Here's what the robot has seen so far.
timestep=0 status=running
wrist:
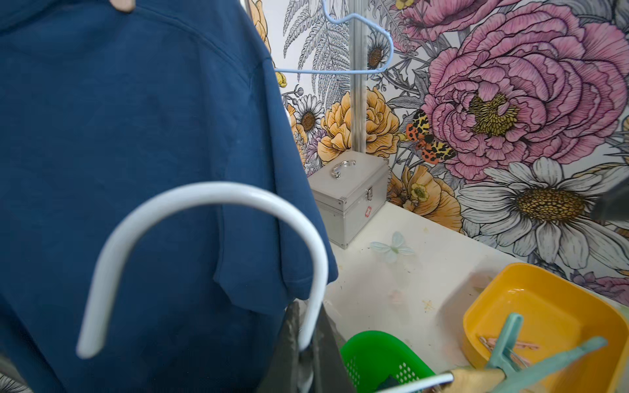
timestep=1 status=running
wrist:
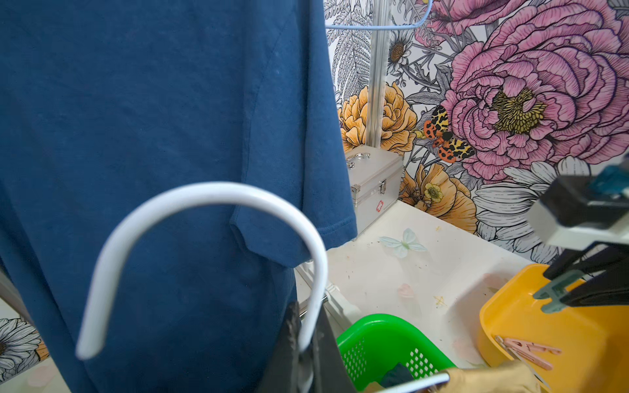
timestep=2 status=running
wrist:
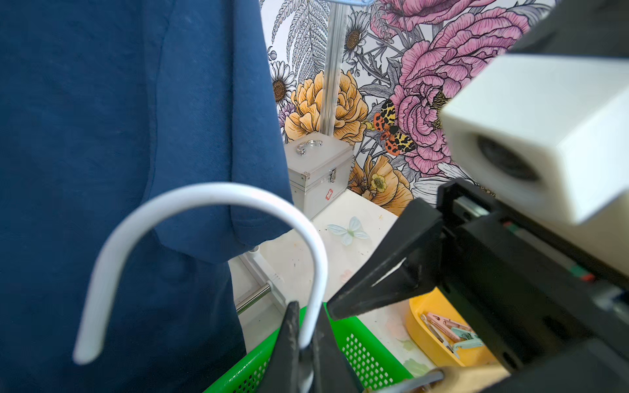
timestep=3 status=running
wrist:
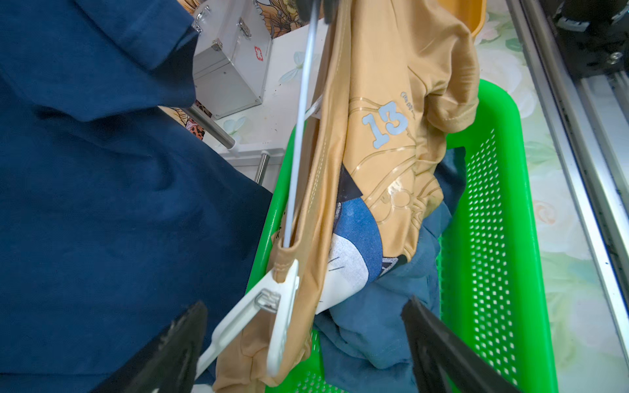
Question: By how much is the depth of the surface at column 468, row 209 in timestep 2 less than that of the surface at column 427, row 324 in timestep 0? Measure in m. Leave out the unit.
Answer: 0.33

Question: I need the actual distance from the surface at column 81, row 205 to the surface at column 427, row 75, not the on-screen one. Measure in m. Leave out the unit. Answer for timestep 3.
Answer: 0.35

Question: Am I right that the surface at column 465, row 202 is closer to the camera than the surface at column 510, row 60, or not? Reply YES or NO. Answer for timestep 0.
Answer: NO

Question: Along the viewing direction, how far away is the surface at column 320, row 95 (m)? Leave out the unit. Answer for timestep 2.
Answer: 0.76

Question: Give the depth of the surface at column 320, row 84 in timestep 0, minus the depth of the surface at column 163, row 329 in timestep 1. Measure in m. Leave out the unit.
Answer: 0.37

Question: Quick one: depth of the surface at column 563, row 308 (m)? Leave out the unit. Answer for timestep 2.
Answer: 0.08

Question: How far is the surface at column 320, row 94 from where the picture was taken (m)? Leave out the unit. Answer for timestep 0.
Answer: 0.67

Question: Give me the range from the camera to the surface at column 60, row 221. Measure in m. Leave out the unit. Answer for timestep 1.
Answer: 0.22

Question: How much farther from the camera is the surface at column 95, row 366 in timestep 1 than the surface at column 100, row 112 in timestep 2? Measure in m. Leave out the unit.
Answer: 0.09

